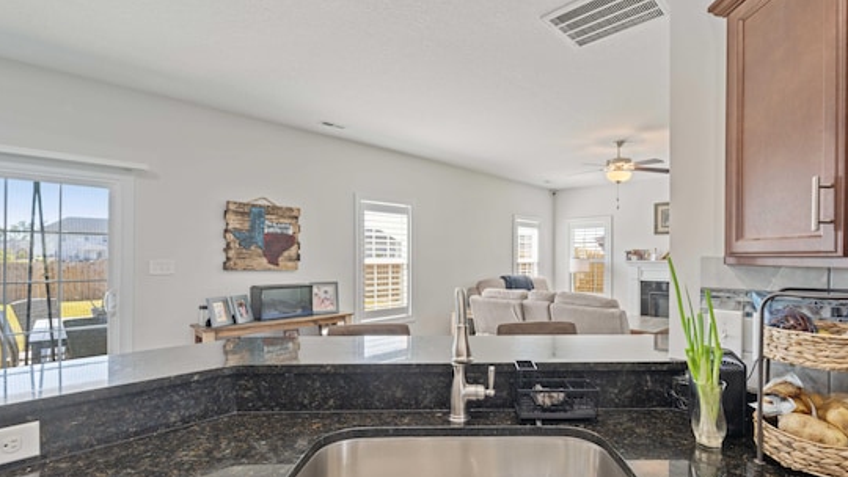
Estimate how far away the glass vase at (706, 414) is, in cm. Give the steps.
Edge pixels: (708, 384), (708, 449)
Actual size ≈ 16.1 cm
Size in pixels = 449 - 384 = 65 px
Focal length ≈ 430 px
Depth = focal length · actual size / size in pixels = 430 · 16.1 / 65 = 106.5 cm
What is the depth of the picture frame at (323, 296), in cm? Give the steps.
Edge pixels: (325, 281), (325, 314)
Actual size ≈ 33.4 cm
Size in pixels = 314 - 281 = 33 px
Depth = focal length · actual size / size in pixels = 430 · 33.4 / 33 = 435.2 cm
